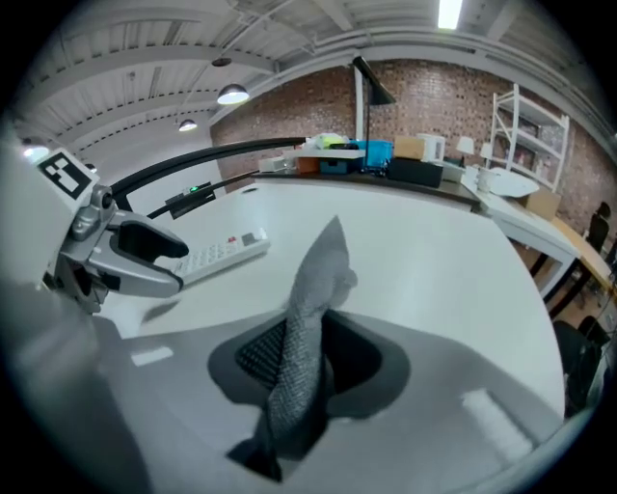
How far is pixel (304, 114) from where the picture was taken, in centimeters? Approximately 232.5 centimeters.
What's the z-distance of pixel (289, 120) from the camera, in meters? 2.530 meters, roughly.
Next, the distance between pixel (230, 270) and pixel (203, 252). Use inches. Around 1.9 inches.
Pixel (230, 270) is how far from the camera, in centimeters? I'd say 15.9 centimeters.
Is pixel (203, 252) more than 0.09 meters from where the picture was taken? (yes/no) yes
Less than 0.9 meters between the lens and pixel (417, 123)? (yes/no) no
